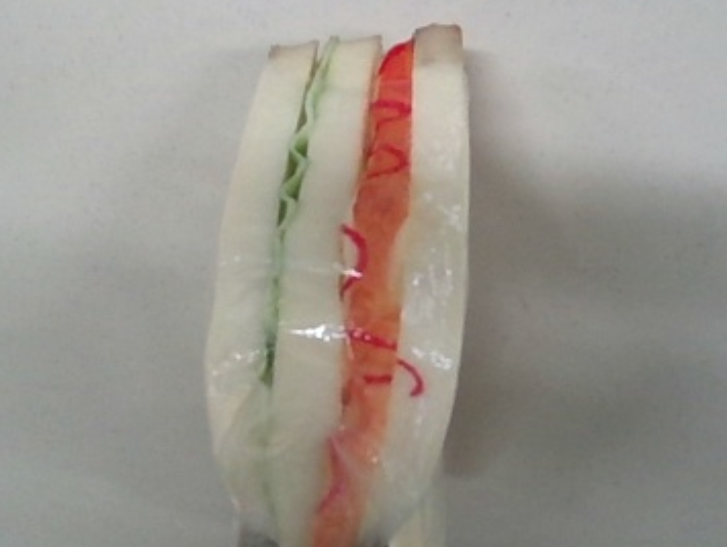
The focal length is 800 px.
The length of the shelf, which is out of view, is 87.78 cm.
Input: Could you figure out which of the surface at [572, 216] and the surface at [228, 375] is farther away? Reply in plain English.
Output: The surface at [572, 216] is more distant.
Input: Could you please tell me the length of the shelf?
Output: 87.78 cm
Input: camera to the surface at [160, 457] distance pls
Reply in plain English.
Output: It's 25.0 cm away.
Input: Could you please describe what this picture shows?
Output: A plastic-wrapped sandwich made with white bread, with a green leafy layer and an orange-red layer between the slices, is seen against a plain light grey surface.
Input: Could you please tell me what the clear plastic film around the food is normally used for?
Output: It is normally used to keep food fresh and clean.
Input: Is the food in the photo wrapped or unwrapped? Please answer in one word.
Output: Wrapped
